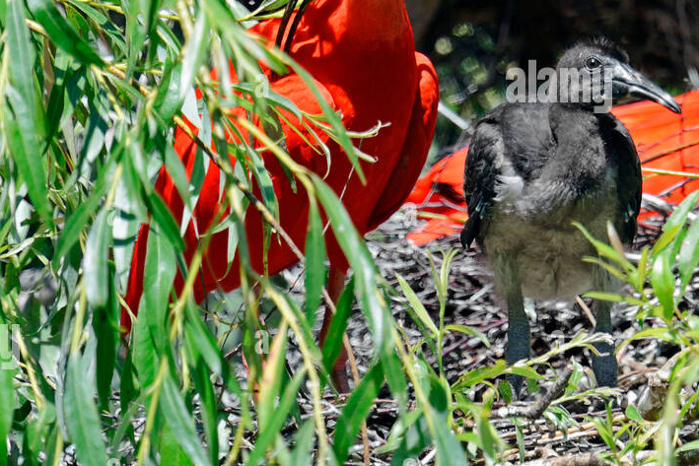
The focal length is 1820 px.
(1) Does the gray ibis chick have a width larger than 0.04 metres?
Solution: Yes.
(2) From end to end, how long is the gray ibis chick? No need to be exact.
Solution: 0.20 metres.
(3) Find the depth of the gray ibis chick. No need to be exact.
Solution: 1.02 metres.
